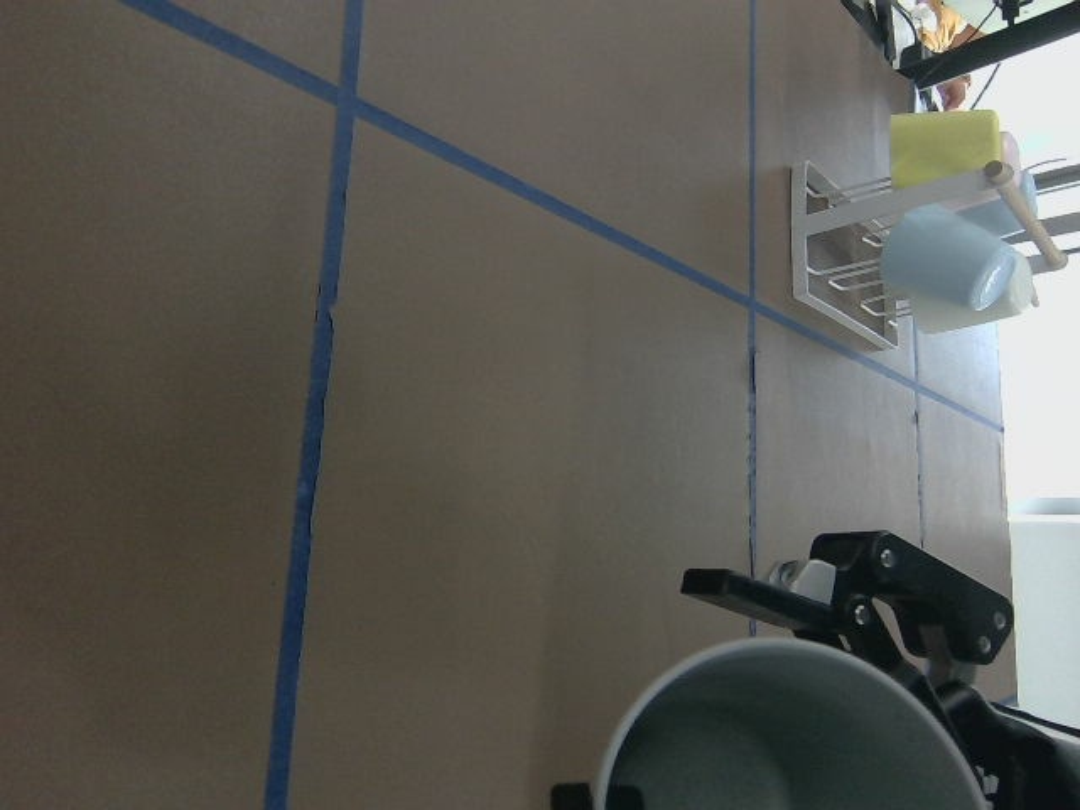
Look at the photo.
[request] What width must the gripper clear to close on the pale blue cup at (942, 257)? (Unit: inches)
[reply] Around 2.7in, I'd say.
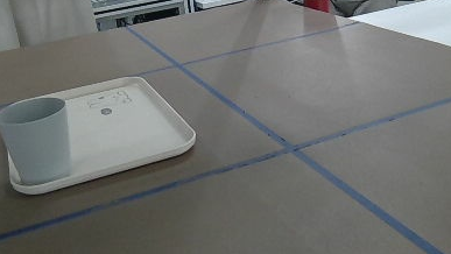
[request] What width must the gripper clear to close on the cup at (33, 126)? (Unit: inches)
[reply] Around 2.6in, I'd say.
